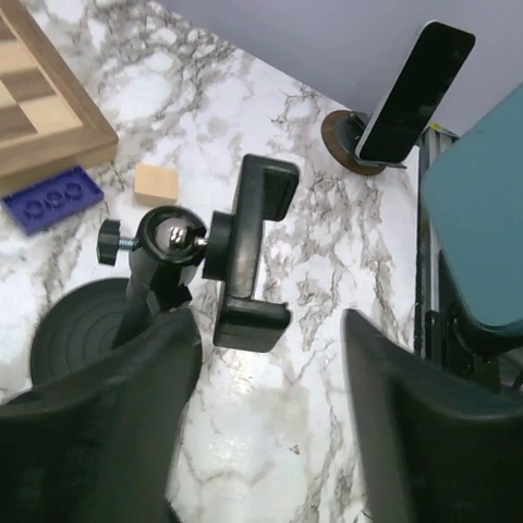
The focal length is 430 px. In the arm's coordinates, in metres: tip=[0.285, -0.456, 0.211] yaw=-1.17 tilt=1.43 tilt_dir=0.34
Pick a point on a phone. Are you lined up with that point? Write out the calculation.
Phone: pixel (442, 48)
Spot straight below the gripper: (269, 320)
Offset right in the image ~ 0.174 m
Offset up in the image ~ 0.311 m
Image right, in the arm's axes = (cos(yaw), sin(yaw)) = (cos(-1.17), sin(-1.17)) = (0.390, -0.921)
Image up, in the arm's axes = (-sin(yaw), cos(yaw)) = (0.921, 0.390)
Move = offset right * image right + offset up * image up = 0.174 * (0.390, -0.921) + 0.311 * (0.921, 0.390) = (0.354, -0.039) m
Goal = tip + move = (0.285, -0.456) + (0.354, -0.039) = (0.639, -0.495) m
Length of the move = sqrt(0.354**2 + (-0.039)**2) = 0.356 m
Lined up (within 0.02 m)? 0.356 >= 0.02, so no
